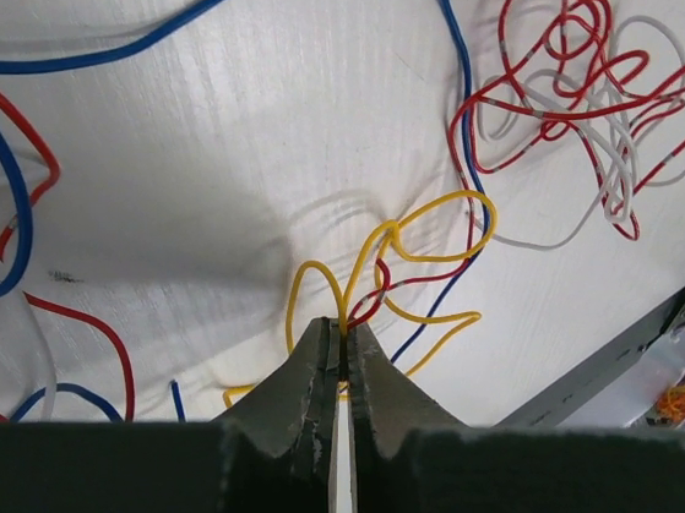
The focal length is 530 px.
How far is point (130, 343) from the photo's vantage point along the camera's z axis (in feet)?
0.435

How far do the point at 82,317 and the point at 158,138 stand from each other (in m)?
0.045

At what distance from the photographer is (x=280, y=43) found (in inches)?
4.24

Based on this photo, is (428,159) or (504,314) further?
(504,314)

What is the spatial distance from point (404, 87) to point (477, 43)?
2.4 centimetres

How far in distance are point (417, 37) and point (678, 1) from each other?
0.393 ft

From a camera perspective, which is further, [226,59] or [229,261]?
[229,261]

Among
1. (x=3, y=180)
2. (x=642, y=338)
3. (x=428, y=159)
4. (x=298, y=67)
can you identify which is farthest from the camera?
(x=642, y=338)

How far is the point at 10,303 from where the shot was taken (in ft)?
0.354

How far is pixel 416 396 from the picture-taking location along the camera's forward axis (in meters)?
0.089

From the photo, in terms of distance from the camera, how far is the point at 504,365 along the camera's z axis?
1.015 ft

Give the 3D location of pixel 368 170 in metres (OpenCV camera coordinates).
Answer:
(0.007, -0.023, 0.145)

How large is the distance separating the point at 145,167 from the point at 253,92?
0.027 meters

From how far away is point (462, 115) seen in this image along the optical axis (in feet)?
0.495

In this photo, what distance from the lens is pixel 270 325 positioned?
0.160m

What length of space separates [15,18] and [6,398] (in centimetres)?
8.4

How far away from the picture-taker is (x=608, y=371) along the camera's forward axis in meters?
0.504

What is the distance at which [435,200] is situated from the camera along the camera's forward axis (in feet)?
0.551

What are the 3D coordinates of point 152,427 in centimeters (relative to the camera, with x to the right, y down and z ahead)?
(-1.2, 1.1, 3.3)

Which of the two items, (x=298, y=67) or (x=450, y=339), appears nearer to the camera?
(x=298, y=67)

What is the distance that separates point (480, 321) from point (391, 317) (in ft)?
0.229

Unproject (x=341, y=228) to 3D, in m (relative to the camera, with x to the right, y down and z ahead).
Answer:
(0.000, -0.008, 0.152)

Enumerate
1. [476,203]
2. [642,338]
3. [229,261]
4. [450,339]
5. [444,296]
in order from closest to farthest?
[229,261] < [476,203] < [444,296] < [450,339] < [642,338]
